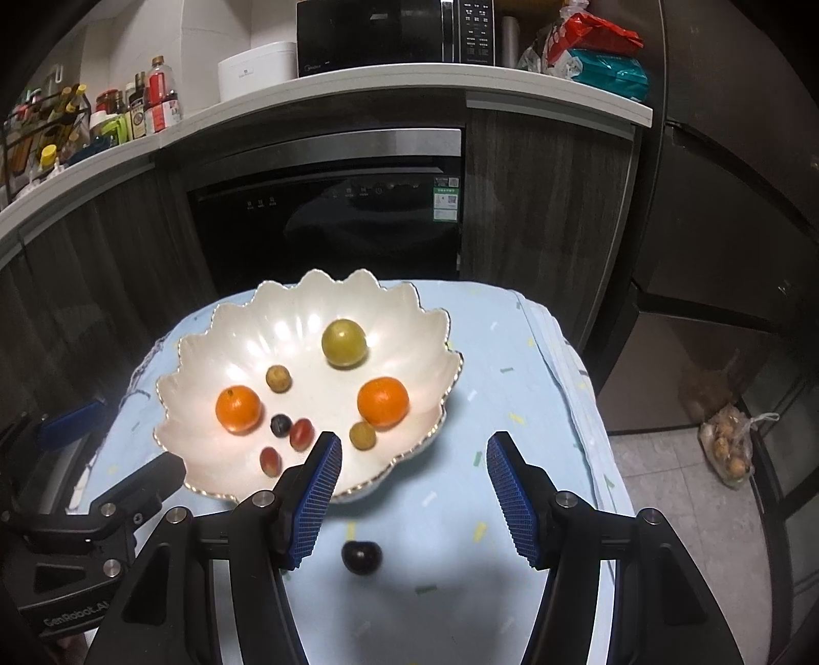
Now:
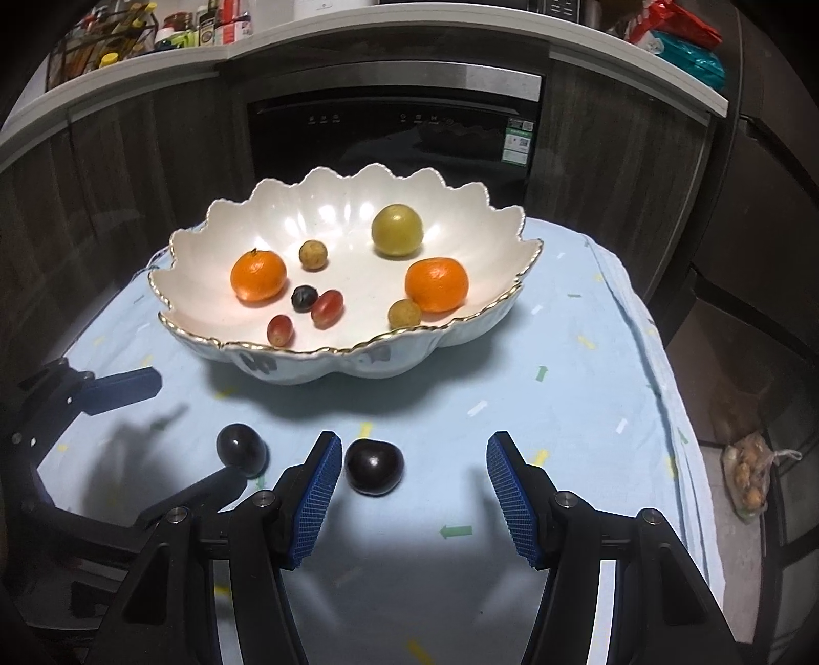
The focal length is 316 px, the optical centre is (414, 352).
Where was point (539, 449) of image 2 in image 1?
[480, 523]
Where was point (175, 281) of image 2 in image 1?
[174, 430]
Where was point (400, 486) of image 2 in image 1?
[381, 565]
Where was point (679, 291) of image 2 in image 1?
[622, 306]
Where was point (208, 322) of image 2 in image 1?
[210, 462]
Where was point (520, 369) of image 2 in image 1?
[460, 458]
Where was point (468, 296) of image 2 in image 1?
[410, 405]
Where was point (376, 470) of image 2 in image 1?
[362, 559]
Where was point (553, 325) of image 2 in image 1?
[487, 408]
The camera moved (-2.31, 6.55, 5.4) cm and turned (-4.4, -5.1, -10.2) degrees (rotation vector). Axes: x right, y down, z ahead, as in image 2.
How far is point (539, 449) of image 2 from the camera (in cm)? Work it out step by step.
Match in image 1: (480, 523)
Lens distortion: too large to triangulate
Estimated depth ≈ 15.6 cm
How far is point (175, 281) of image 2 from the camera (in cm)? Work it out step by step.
Match in image 1: (174, 430)
Lens distortion: too large to triangulate
Estimated depth ≈ 17.2 cm
